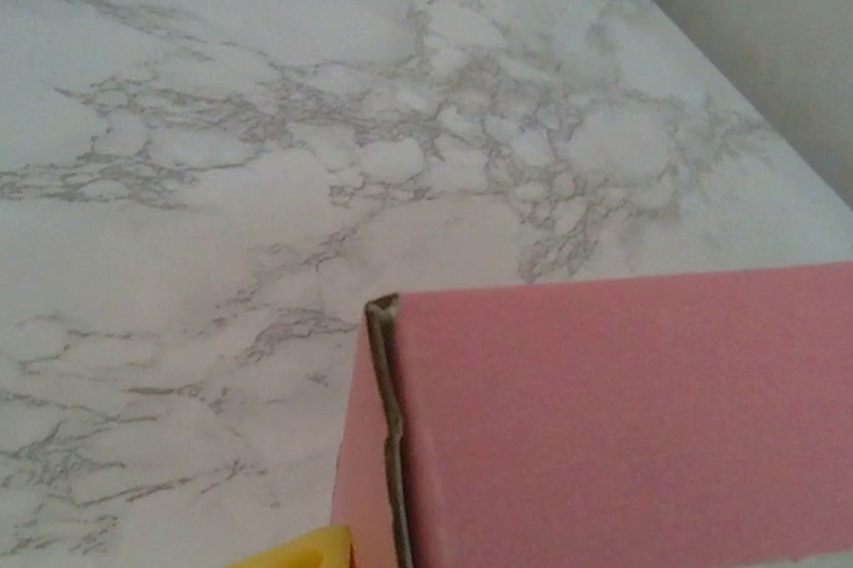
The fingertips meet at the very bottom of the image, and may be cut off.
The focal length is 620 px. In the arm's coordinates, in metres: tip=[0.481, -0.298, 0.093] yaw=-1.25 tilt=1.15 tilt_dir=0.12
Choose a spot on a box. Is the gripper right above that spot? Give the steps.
Box: pixel (552, 438)
Spot straight below the gripper: (378, 562)
Gap right in the image ≈ -0.005 m (as if seen from straight overhead; perspective puts the point's pixel right of the landing spot)
Gap up in the image ≈ -0.003 m
Image right, in the arm's axes = (cos(yaw), sin(yaw)) = (cos(-1.25), sin(-1.25)) = (0.315, -0.949)
Image up, in the arm's axes = (-sin(yaw), cos(yaw)) = (0.949, 0.315)
Move = gap right × image right + gap up × image up = -0.005 × (0.315, -0.949) + (-0.003) × (0.949, 0.315) = (-0.004, 0.004) m
Target = tip + move = (0.481, -0.298) + (-0.004, 0.004) = (0.477, -0.294) m
Length of the move = √((-0.004)² + 0.004²) = 0.006 m
Lined up (within 0.02 m)? 0.006 < 0.02, so yes
